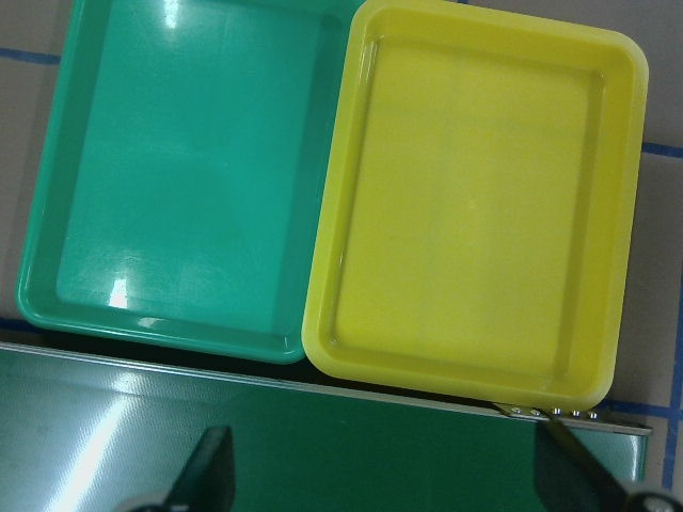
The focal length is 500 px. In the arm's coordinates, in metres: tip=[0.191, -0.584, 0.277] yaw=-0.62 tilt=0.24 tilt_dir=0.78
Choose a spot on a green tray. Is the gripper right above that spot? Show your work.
Green tray: pixel (172, 237)
Spot straight below the gripper: (348, 365)
Error right in the image ≈ -0.150 m
Error up in the image ≈ 0.113 m
Image right, in the arm's axes = (cos(yaw), sin(yaw)) = (cos(-0.62), sin(-0.62)) = (0.814, -0.581)
Image up, in the arm's axes = (-sin(yaw), cos(yaw)) = (0.581, 0.814)
Move = error right × image right + error up × image up = -0.150 × (0.814, -0.581) + 0.113 × (0.581, 0.814) = (-0.056, 0.179) m
Target = tip + move = (0.191, -0.584) + (-0.056, 0.179) = (0.135, -0.405) m
Distance to move = √((-0.056)² + 0.179²) = 0.188 m
Lined up (within 0.02 m)? 0.188 ≥ 0.02, so no
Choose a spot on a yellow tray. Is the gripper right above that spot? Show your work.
Yellow tray: pixel (467, 276)
Spot straight below the gripper: (348, 365)
Error right in the image ≈ 0.108 m
Error up in the image ≈ 0.072 m
Image right, in the arm's axes = (cos(yaw), sin(yaw)) = (cos(-0.62), sin(-0.62)) = (0.814, -0.581)
Image up, in the arm's axes = (-sin(yaw), cos(yaw)) = (0.581, 0.814)
Move = error right × image right + error up × image up = 0.108 × (0.814, -0.581) + 0.072 × (0.581, 0.814) = (0.130, -0.004) m
Target = tip + move = (0.191, -0.584) + (0.130, -0.004) = (0.321, -0.588) m
Distance to move = √(0.130² + (-0.004)²) = 0.130 m
Lined up (within 0.02 m)? 0.130 ≥ 0.02, so no
